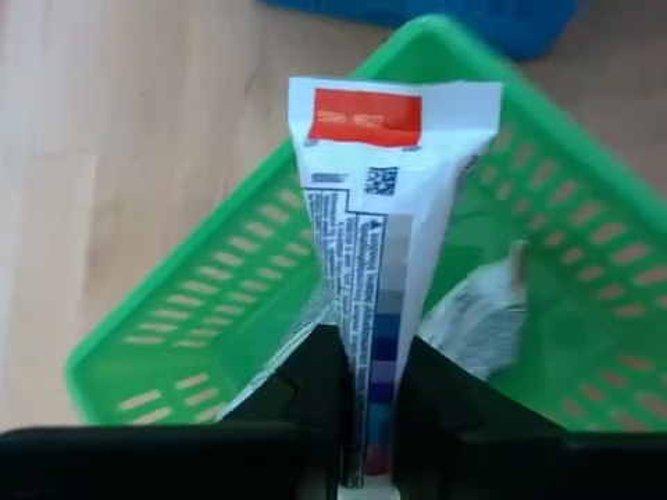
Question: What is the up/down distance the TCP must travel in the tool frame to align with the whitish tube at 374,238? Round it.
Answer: A correction of 3 centimetres up.

